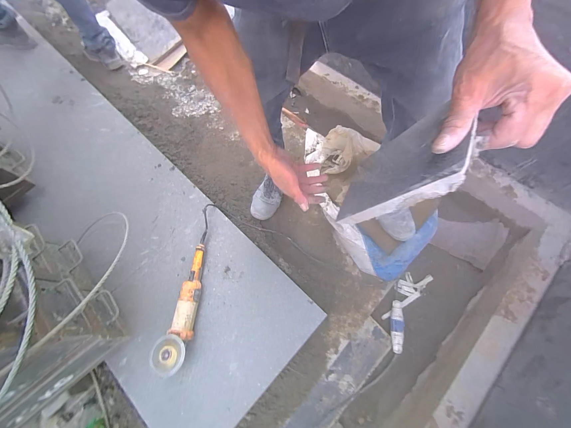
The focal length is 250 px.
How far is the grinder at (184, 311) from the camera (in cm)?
80.8
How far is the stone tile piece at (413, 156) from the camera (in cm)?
33.9
